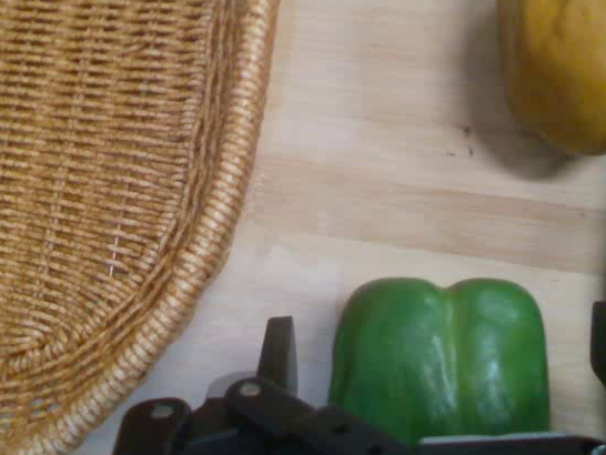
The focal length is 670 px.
From the spot at 129,353, how far is the spot at 117,232 (centimeters)? Just the number. 7
Report the depth value at the spot at 473,131. (in centimeters) Just the number. 25
What's the as-the-crow-flies distance from the spot at 473,131 to the spot at 234,324 (centimeters)? Just the number. 12
How distant is the spot at 440,254 from the spot at 369,392 (centimeters)? Just the number. 8
Of the spot at 498,12 and the spot at 369,392, which sits deeper in the scene? spot at 498,12
the depth at the spot at 117,232 (centimeters)? Just the number. 26
